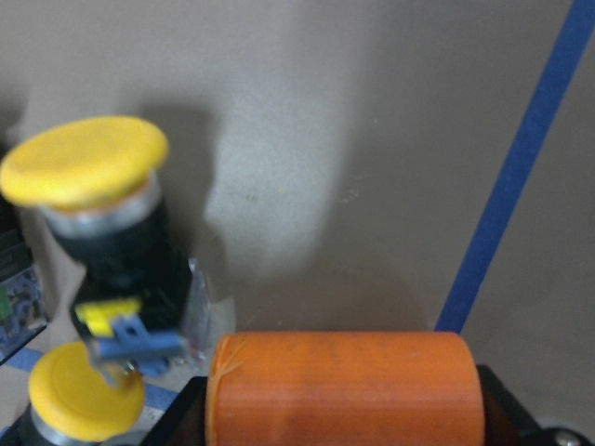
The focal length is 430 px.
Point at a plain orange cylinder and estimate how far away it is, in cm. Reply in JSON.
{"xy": [284, 389], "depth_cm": 11.0}
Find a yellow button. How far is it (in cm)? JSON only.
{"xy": [72, 400], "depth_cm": 14.0}
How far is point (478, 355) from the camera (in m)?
0.17
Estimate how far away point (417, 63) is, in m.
0.14
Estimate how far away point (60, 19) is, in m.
0.14
